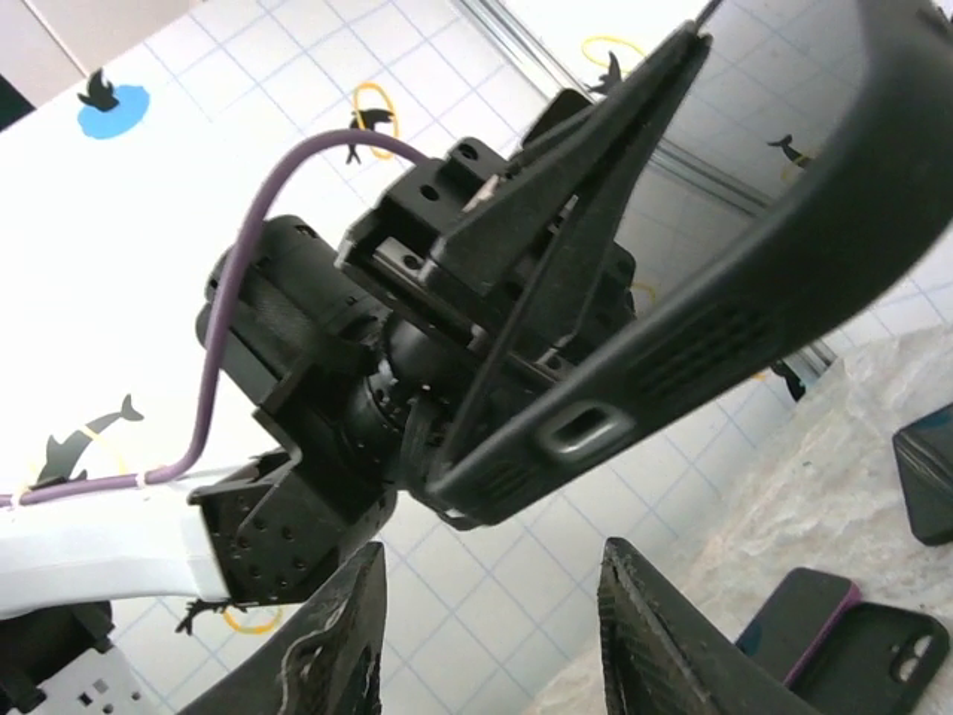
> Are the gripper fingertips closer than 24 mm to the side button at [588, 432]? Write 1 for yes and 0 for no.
0
